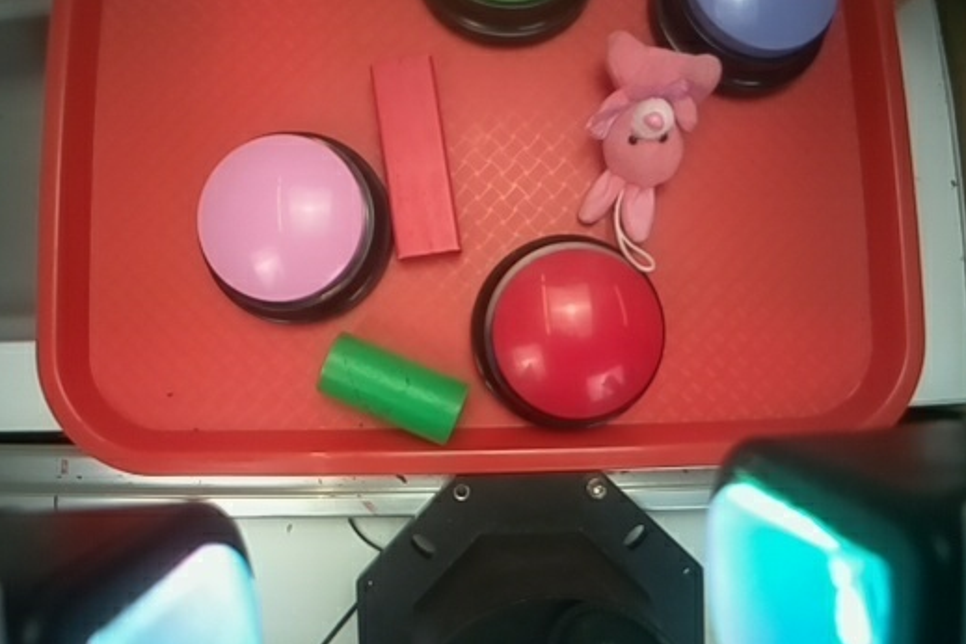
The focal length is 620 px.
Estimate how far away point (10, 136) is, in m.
0.295
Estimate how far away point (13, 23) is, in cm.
29.7
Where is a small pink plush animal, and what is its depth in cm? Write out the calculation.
Location: (641, 121)
Edge pixels: (616, 229), (666, 51)
Apparent size = √((666 - 616)² + (229 - 51)²) = 185 px
True size ≈ 8.1 cm
Distance = focal length · true size / apparent size = 620 · 8.1 / 185 = 27.1 cm
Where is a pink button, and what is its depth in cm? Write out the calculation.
Location: (281, 211)
Edge pixels: (281, 134), (281, 302)
Apparent size = 302 - 134 = 168 px
True size ≈ 7.3 cm
Distance = focal length · true size / apparent size = 620 · 7.3 / 168 = 26.9 cm
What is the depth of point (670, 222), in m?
0.296
